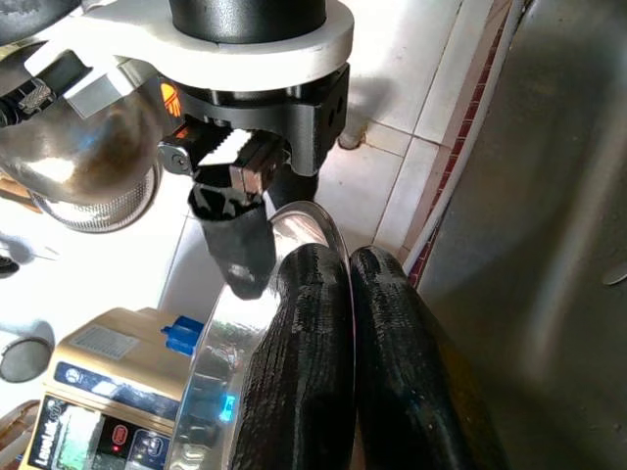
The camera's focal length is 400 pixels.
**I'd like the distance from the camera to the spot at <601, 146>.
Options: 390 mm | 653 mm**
390 mm

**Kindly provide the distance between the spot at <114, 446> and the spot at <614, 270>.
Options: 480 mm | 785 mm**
480 mm

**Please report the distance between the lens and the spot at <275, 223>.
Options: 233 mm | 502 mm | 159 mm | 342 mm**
159 mm

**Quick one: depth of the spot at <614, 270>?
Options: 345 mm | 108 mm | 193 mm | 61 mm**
345 mm

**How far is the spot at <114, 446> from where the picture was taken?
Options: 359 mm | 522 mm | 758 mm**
359 mm

